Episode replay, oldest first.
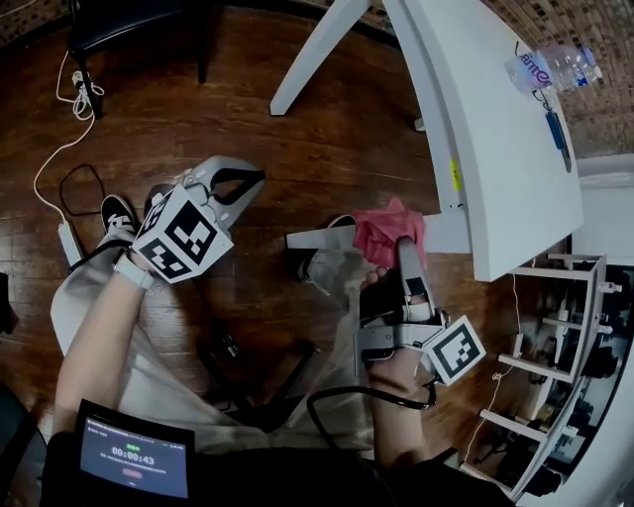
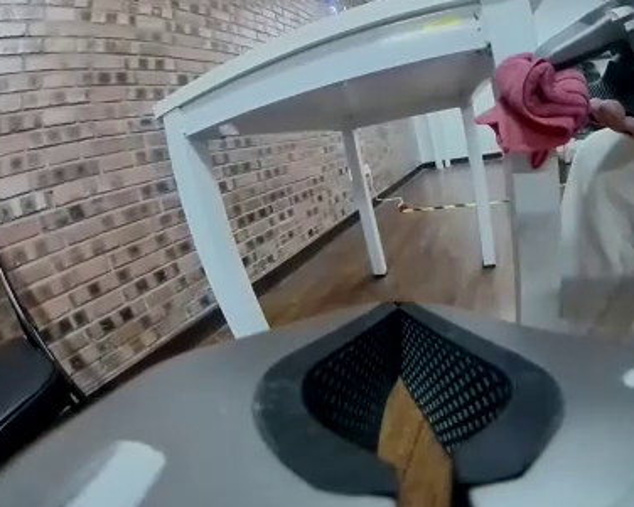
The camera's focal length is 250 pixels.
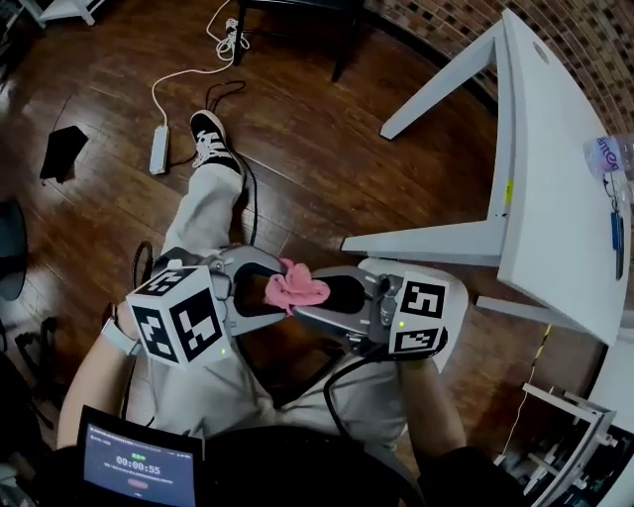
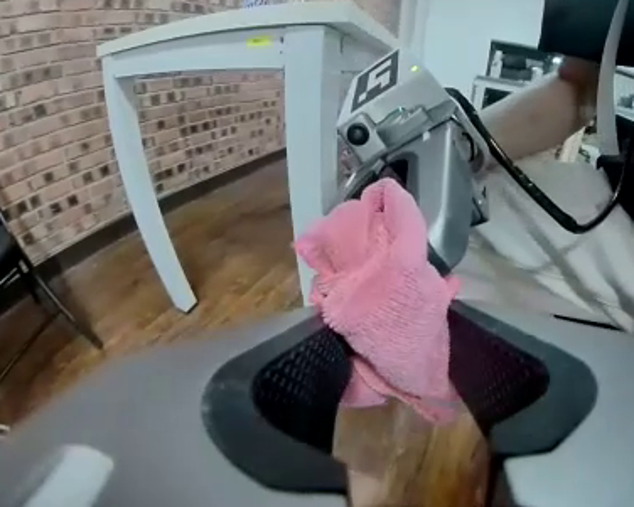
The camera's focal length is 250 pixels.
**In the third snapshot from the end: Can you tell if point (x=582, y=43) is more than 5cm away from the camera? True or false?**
true

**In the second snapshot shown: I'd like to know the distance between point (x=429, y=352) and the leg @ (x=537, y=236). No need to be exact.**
23cm

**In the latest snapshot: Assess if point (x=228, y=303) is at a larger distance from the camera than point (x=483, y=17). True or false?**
false

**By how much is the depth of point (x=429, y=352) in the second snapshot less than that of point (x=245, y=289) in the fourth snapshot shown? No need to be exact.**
86cm

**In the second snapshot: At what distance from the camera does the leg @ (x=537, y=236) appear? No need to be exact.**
21cm

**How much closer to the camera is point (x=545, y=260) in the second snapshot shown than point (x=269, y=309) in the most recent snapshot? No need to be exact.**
66cm

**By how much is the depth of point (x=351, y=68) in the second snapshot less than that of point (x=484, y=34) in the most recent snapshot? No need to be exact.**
175cm

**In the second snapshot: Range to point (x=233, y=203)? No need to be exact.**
122cm

